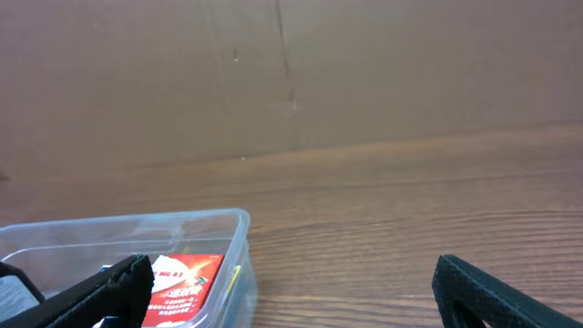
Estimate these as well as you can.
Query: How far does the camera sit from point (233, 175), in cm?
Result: about 59.3 centimeters
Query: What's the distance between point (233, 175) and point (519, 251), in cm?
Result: about 46.0 centimeters
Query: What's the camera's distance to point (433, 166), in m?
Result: about 0.484 meters
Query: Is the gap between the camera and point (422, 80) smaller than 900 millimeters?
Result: yes
